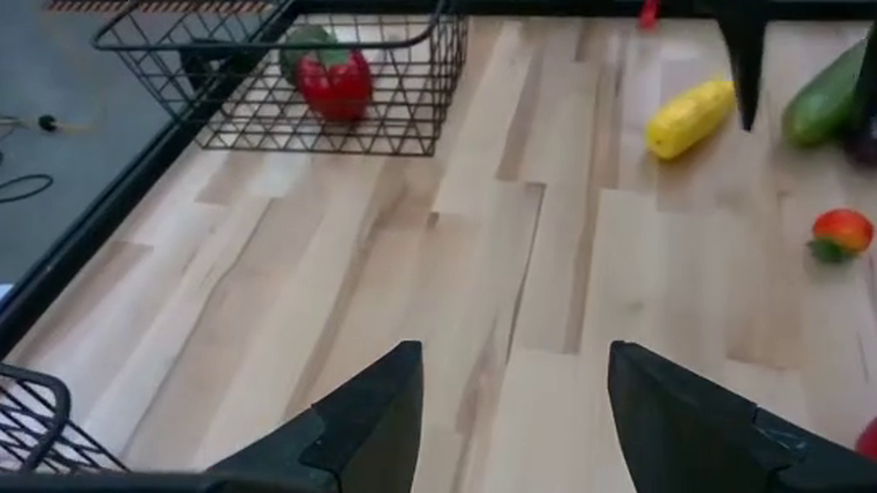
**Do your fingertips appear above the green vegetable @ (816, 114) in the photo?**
No

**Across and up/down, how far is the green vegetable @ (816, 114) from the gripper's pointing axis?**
25.8 centimeters right; 3.2 centimeters up

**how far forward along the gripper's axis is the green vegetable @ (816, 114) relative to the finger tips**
Around 32.6 centimeters

